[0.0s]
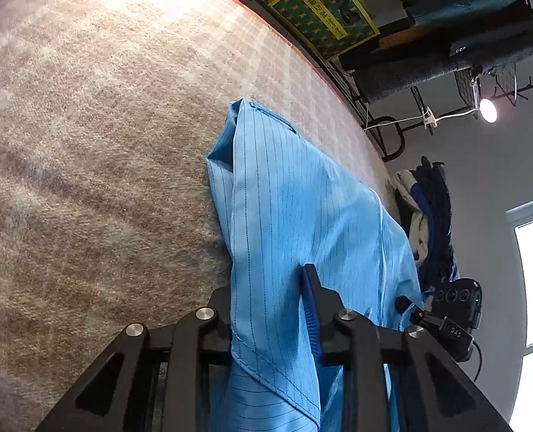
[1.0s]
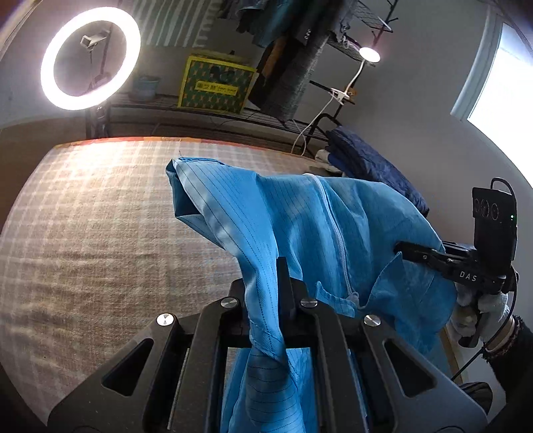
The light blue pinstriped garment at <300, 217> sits 16 centimetres from the camera.
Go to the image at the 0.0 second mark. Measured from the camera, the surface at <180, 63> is 15 centimetres away.
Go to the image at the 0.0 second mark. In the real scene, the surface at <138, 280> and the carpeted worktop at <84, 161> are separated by 7 centimetres, point to point.
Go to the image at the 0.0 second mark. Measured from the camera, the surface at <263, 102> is 21 centimetres away.
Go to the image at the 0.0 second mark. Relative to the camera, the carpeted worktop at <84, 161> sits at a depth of 9 centimetres.
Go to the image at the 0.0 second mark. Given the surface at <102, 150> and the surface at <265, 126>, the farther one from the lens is the surface at <265, 126>.
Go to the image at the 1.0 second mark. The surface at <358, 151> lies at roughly 49 centimetres from the camera.
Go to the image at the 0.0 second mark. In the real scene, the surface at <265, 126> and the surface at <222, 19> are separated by 20 centimetres, point to point.
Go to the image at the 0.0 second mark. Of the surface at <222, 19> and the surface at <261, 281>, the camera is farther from the surface at <222, 19>.
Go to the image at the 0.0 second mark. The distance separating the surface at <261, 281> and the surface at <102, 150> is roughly 11 centimetres.
